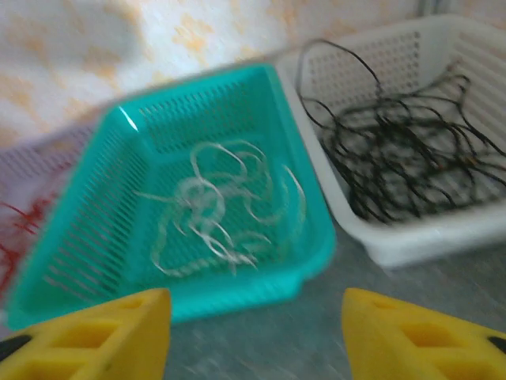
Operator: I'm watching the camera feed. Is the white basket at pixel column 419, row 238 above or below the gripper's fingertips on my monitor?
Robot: In the image, the white basket at pixel column 419, row 238 is above the gripper's fingertips.
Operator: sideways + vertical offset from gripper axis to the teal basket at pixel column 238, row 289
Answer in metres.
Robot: Move the gripper 0.012 m left and 0.078 m down.
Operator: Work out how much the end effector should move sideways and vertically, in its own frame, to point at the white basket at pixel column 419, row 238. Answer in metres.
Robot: Go 0.108 m right and 0.047 m down.
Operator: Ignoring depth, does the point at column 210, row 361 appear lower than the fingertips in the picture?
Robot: Yes.
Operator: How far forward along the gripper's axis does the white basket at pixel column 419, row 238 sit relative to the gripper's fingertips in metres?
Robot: Roughly 0.100 m ahead of the tips.
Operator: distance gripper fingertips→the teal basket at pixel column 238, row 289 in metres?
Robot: roughly 0.118 m
